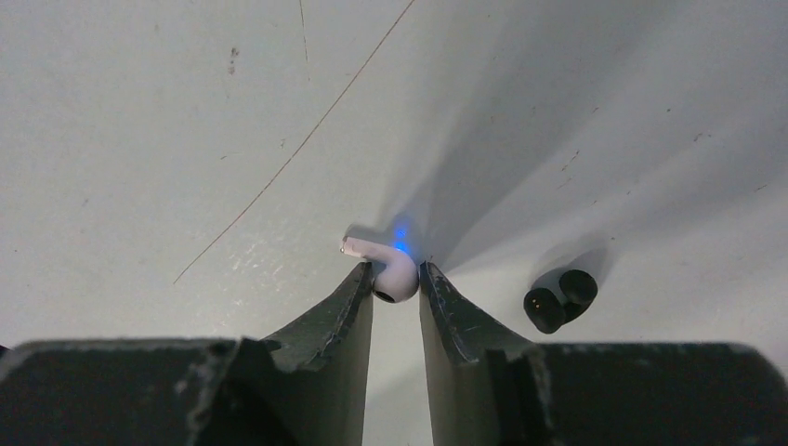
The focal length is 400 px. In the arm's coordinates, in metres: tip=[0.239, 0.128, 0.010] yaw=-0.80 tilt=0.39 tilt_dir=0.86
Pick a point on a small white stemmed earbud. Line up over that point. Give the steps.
Small white stemmed earbud: at (395, 287)
Spot straight below the gripper: (395, 270)
Error right in the picture ≈ -0.001 m
Error up in the picture ≈ -0.001 m
Picture right, in the arm's axes = (cos(yaw), sin(yaw)) = (cos(-0.80), sin(-0.80)) = (0.697, -0.717)
Picture up, in the arm's axes = (-sin(yaw), cos(yaw)) = (0.717, 0.697)
Move = error right × picture right + error up × picture up = -0.001 × (0.697, -0.717) + (-0.001) × (0.717, 0.697) = (-0.001, 0.000) m
Goal = tip + move = (0.239, 0.128) + (-0.001, 0.000) = (0.238, 0.128) m
Distance to move = √((-0.001)² + 0.000²) = 0.001 m
Already lined up (within 0.02 m)? 0.001 < 0.02, so yes
